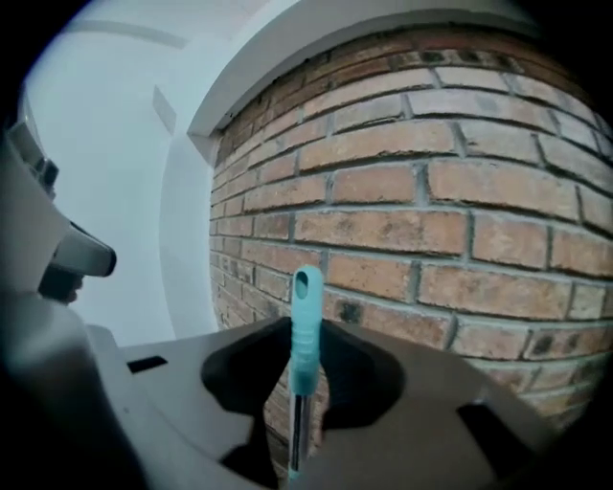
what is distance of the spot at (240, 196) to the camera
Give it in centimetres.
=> 35.3 centimetres
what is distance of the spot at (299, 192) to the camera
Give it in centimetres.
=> 23.3 centimetres
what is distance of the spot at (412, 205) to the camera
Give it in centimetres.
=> 13.7 centimetres
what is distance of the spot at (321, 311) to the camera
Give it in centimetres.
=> 10.3 centimetres
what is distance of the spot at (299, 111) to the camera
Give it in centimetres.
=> 23.0 centimetres
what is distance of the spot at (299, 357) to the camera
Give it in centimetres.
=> 9.6 centimetres
